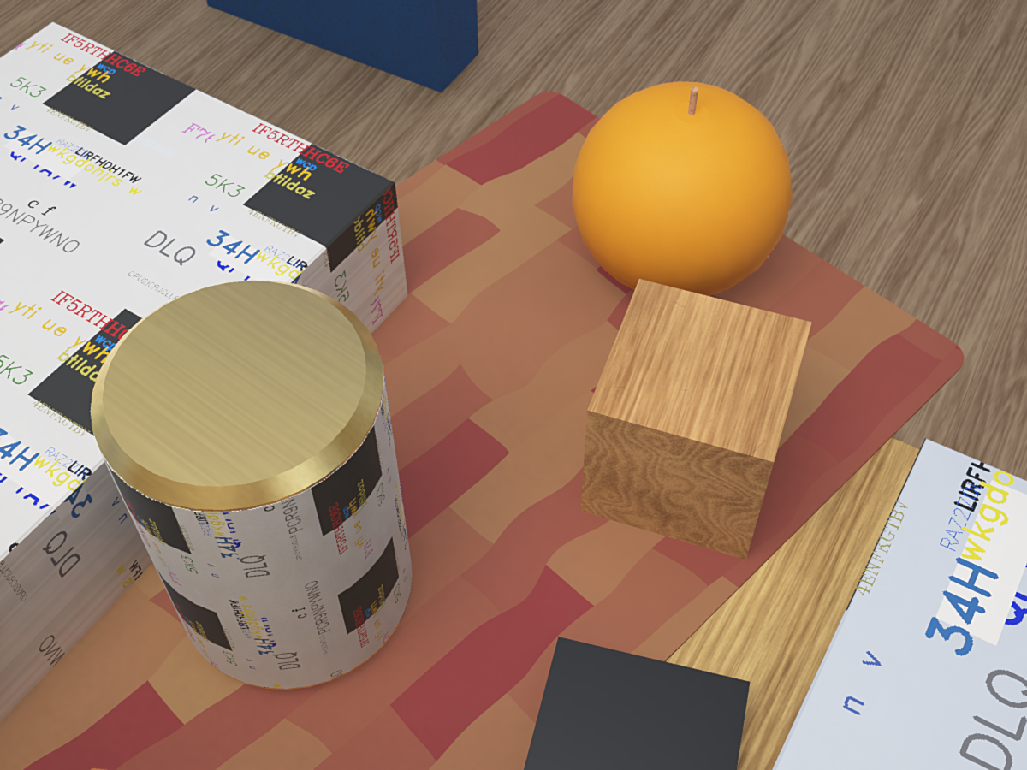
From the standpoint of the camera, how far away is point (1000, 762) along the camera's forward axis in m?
0.283

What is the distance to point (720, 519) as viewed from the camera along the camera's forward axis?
1.278 ft

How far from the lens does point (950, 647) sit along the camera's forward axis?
0.987ft

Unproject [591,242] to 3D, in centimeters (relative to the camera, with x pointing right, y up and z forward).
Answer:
(2.8, 5.2, 44.5)

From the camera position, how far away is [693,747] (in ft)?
1.165

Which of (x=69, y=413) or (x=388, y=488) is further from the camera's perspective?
(x=69, y=413)

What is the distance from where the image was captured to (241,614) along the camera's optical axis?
1.093 feet

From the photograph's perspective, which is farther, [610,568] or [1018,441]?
[1018,441]

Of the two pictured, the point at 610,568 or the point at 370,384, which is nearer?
the point at 370,384

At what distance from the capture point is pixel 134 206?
1.376 feet

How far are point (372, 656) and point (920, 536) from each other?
16.8 cm

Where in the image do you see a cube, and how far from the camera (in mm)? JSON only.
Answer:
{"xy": [691, 417], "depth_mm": 367}

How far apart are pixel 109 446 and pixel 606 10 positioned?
1.553 meters

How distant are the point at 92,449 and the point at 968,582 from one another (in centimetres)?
24.5

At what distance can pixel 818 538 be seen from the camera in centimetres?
40.8

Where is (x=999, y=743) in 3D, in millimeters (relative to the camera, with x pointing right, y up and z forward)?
(113, -83, 286)

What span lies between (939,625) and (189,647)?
223 millimetres

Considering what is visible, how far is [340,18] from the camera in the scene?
5.314 ft
